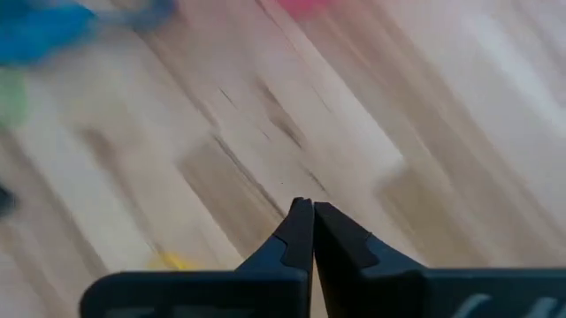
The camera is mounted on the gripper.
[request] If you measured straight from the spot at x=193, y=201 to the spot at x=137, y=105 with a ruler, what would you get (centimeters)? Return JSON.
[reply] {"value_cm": 8.3}
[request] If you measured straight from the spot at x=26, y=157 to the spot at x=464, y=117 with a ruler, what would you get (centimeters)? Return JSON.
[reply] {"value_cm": 32.2}
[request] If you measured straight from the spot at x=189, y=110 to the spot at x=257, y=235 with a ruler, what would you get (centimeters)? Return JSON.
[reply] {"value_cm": 10.2}
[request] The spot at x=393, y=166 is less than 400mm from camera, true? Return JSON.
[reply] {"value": true}
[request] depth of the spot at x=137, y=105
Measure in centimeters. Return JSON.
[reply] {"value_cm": 21.2}
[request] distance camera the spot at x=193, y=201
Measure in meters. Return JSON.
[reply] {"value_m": 0.206}
